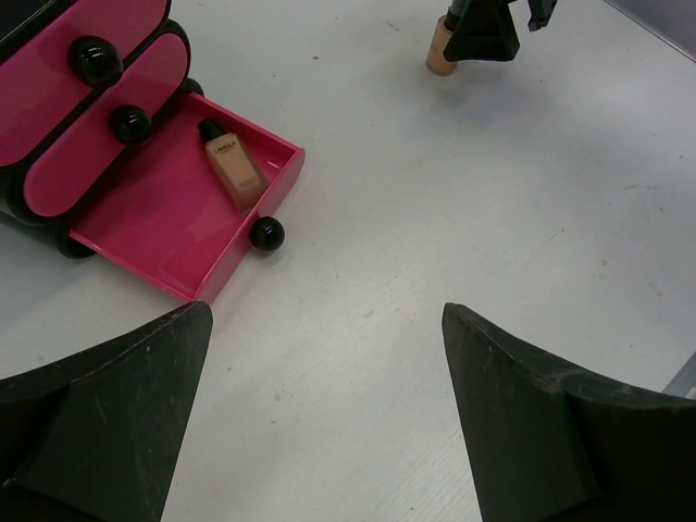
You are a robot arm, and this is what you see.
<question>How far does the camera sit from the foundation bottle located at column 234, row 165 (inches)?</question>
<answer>14.8in</answer>
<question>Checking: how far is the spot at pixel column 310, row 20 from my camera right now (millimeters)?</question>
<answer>516mm</answer>
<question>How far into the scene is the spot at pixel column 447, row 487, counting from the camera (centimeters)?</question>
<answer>32.1cm</answer>
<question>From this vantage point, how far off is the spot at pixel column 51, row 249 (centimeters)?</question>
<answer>37.5cm</answer>
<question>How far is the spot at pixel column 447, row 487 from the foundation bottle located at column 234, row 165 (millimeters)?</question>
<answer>315mm</answer>
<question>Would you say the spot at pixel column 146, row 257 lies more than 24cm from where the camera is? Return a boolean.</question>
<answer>true</answer>
